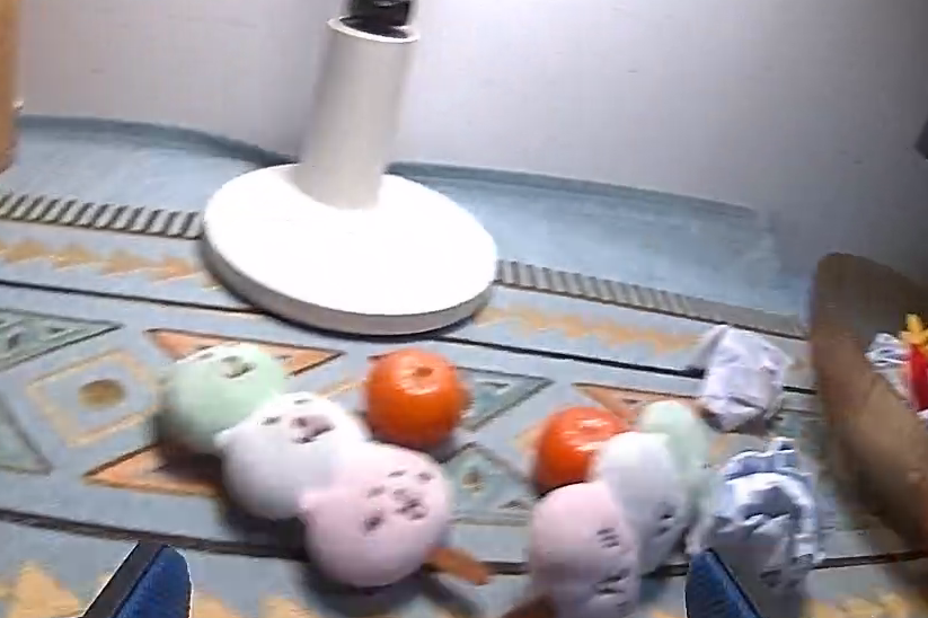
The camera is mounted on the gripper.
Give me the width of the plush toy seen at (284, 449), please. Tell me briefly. Roughly 47 mm.
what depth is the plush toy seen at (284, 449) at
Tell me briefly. About 216 mm from the camera.
